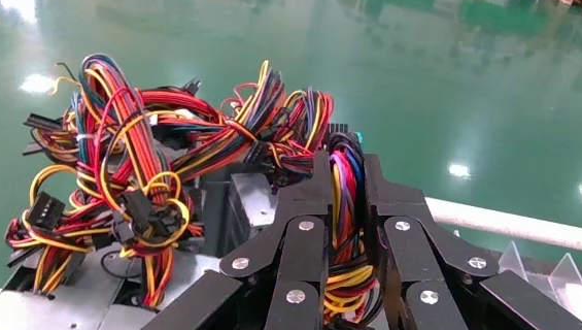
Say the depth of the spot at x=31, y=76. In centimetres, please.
223 centimetres, roughly.
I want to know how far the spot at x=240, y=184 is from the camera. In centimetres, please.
Around 38 centimetres.
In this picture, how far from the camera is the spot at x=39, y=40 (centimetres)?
Somewhere near 250 centimetres.
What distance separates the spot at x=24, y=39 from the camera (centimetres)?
About 248 centimetres.
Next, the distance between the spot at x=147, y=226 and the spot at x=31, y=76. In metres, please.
Estimated: 2.35 metres.
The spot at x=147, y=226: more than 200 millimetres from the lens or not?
Yep
